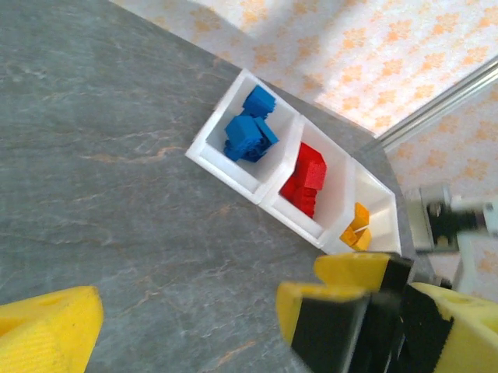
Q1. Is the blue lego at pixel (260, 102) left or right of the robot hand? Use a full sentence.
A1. Relative to the end effector, the blue lego at pixel (260, 102) falls on the right.

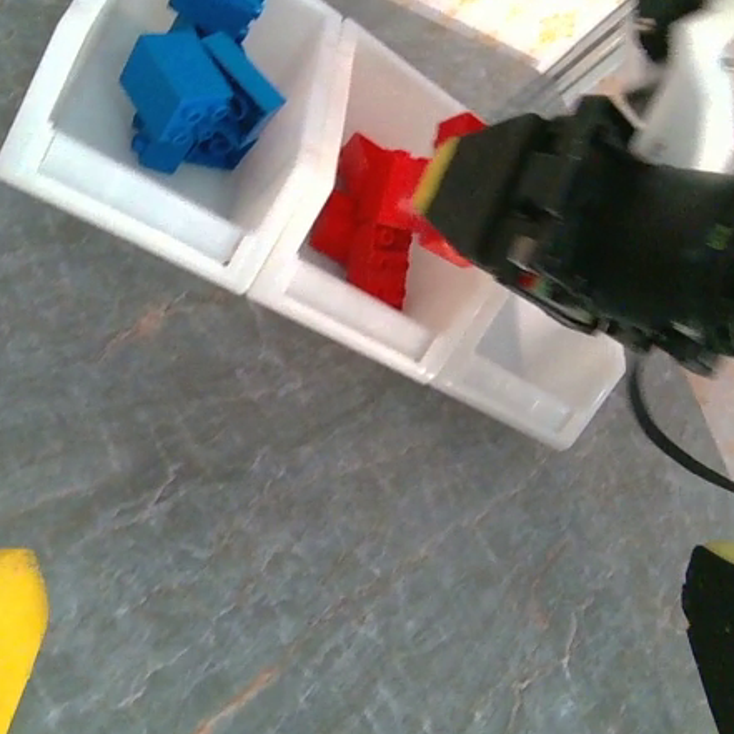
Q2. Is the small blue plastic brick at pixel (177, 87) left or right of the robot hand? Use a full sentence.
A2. Relative to the end effector, the small blue plastic brick at pixel (177, 87) falls on the left.

